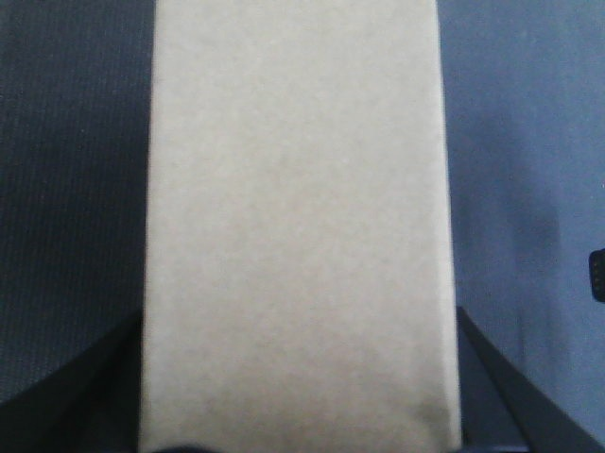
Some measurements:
The distance between the lens and the spot at (409, 151) is 3 inches.
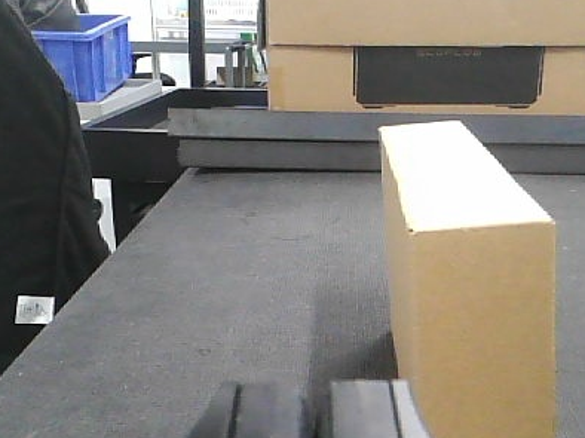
The distance between the lens and the spot at (73, 413) is 17 inches.
